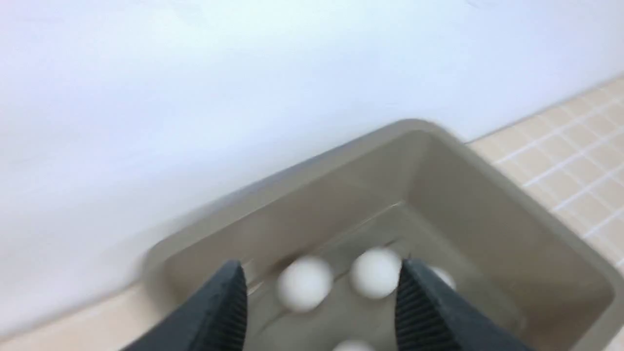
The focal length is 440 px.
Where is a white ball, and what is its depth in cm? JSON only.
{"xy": [306, 278], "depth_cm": 34.9}
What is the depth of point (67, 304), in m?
0.332
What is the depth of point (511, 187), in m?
0.362
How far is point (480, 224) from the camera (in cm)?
38.9
